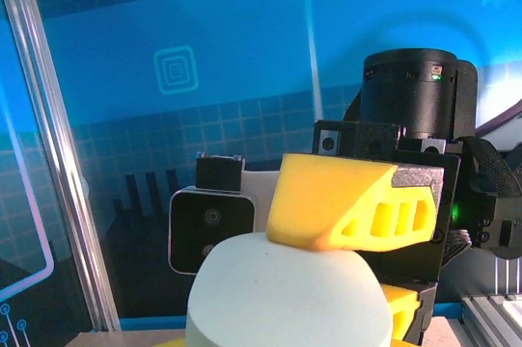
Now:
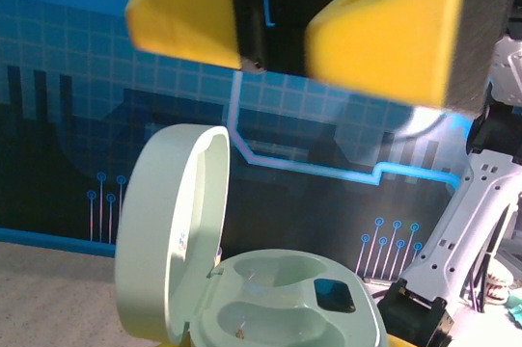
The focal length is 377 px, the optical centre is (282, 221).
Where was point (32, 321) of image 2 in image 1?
out of view
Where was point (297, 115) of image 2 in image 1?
hidden
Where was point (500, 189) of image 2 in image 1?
out of view
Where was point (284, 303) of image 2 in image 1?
moved
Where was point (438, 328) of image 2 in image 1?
out of view
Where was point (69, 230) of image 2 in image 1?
hidden
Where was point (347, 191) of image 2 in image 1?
hidden
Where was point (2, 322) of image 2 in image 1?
out of view
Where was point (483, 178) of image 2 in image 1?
out of view
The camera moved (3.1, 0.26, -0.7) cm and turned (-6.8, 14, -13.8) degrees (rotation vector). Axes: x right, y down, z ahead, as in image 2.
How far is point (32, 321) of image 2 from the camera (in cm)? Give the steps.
In image 1: out of view, so can't triangulate
Estimated depth ~ 49.3 cm
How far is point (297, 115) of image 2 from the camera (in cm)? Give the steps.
In image 1: hidden, so can't triangulate
Estimated depth ~ 66.4 cm
